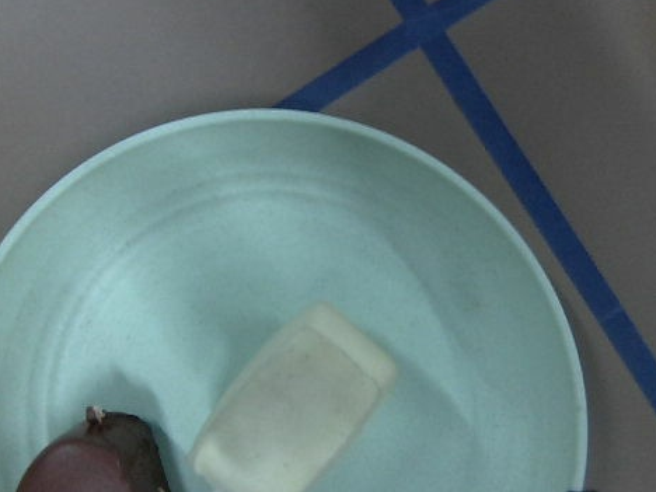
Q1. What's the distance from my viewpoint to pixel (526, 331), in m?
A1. 0.206 m or so.

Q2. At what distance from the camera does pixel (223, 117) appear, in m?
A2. 0.200 m, roughly.

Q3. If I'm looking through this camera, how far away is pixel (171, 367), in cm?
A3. I'd say 22.0 cm.

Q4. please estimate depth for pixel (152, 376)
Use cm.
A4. I'd estimate 22.0 cm.

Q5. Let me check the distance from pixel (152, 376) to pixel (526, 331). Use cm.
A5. It's about 12.6 cm.

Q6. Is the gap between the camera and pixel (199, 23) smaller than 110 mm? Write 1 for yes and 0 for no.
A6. 0

